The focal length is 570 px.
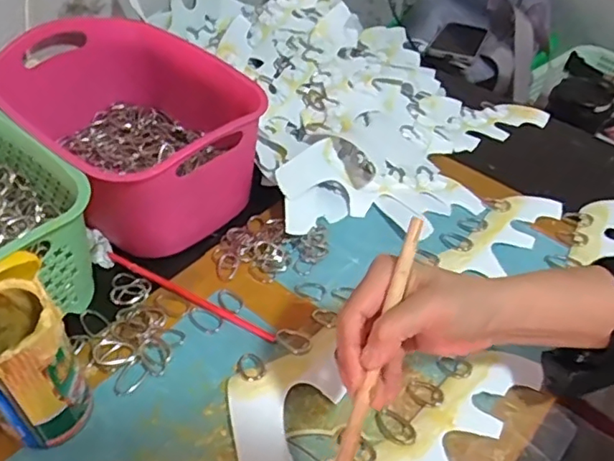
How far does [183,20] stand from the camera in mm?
749

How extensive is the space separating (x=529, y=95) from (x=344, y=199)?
0.572 metres

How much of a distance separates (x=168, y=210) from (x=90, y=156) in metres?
0.193

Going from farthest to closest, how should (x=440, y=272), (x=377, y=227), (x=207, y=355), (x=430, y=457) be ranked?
(x=377, y=227)
(x=207, y=355)
(x=430, y=457)
(x=440, y=272)

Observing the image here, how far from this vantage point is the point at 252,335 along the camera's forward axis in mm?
493

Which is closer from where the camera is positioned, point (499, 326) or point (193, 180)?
point (499, 326)

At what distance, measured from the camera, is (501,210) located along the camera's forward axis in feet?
1.998

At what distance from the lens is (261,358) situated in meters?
0.476

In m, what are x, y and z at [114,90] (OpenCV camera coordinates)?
(-0.228, -0.166, 0.672)

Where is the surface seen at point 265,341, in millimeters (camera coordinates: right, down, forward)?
(-35, 95, 488)

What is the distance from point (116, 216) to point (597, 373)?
404mm

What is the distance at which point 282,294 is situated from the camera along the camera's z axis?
0.529m

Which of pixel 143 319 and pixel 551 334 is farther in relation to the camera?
pixel 143 319

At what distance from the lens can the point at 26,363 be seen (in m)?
0.348

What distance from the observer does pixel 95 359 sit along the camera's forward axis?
46.7cm

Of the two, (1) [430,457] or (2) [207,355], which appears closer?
(1) [430,457]

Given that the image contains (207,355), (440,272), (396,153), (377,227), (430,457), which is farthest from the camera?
(396,153)

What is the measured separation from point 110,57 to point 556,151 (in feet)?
1.772

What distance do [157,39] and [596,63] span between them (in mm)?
866

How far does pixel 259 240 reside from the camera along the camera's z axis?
0.560m

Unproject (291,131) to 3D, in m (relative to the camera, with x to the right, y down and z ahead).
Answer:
(-0.018, -0.114, 0.659)

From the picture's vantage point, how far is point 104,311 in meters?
0.507

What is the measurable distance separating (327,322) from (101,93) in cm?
40.0
